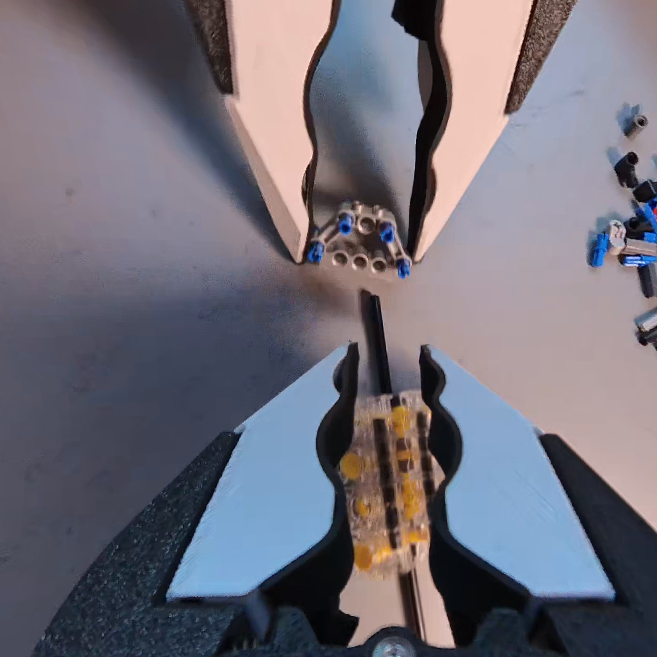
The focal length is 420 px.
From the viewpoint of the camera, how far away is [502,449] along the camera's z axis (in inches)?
3.27

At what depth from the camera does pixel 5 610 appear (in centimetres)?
15.1

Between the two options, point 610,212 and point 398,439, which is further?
point 610,212

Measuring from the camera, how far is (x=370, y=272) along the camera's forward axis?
0.594 ft

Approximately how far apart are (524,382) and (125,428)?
16.5cm

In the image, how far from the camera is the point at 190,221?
19.1 centimetres

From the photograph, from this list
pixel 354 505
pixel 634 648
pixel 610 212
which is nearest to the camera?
pixel 634 648

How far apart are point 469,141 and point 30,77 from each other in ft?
0.583

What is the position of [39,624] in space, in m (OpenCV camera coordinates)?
(-0.101, 0.105, 0.150)

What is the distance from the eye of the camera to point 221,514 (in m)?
0.075

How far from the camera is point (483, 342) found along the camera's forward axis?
18.0 cm

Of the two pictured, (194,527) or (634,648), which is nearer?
(634,648)

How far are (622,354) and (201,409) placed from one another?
19.1 centimetres

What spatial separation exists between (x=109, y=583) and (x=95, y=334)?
13.0cm

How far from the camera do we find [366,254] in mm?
177

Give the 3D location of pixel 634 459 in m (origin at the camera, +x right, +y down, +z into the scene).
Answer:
(0.142, 0.060, 0.166)

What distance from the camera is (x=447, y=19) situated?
0.118 meters

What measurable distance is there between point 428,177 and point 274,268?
74mm

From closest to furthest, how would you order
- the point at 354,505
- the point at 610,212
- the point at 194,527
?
the point at 194,527, the point at 354,505, the point at 610,212

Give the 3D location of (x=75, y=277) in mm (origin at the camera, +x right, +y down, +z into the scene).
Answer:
(-95, -17, 184)

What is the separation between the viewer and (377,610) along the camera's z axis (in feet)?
0.491

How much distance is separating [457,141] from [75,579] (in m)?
0.201
